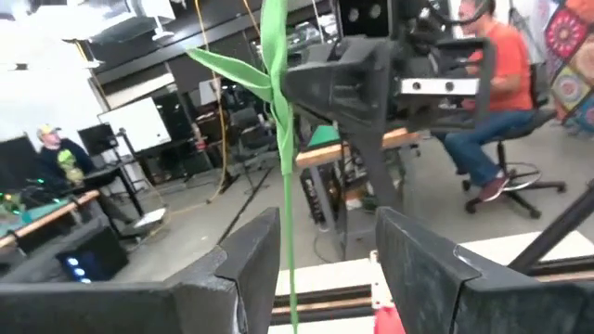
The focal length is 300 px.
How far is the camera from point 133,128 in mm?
4853

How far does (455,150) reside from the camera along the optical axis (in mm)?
2077

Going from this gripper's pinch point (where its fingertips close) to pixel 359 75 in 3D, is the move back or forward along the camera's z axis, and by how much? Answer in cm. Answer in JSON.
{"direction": "forward", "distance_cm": 9.3}

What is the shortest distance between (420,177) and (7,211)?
12.427ft

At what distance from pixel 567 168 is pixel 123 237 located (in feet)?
14.469

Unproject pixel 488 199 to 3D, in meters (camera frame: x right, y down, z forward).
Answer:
(1.340, 0.207, 2.120)

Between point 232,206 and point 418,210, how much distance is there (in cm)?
230.6

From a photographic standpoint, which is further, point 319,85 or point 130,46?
point 130,46

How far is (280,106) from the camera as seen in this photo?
0.173 metres

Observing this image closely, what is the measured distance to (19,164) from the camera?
3.005 meters

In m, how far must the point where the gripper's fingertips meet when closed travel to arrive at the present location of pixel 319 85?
0.099

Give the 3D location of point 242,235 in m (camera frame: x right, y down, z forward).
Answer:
(-0.015, 0.018, 0.081)

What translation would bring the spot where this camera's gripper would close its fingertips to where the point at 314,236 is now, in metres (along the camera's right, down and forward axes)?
(0.110, 0.550, 2.481)

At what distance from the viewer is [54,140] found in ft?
10.799

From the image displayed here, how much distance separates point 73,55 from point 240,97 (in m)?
2.213

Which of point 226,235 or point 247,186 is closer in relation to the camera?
point 226,235

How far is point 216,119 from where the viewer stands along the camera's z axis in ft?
13.638

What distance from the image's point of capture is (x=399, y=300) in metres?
0.085

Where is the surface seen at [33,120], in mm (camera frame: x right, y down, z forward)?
(-3111, -582, 3471)

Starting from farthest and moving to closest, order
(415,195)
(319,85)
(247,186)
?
(247,186) > (415,195) > (319,85)

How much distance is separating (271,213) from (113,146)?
396.6 centimetres

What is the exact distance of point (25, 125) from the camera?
3.367 meters

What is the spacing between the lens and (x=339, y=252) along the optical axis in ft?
7.269

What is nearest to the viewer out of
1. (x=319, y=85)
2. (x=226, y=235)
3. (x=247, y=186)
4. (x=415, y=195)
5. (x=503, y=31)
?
(x=319, y=85)

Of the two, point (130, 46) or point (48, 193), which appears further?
point (130, 46)

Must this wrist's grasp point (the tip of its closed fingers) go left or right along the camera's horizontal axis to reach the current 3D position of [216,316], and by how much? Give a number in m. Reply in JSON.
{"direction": "left", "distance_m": 0.023}

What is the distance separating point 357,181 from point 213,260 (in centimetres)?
255.8
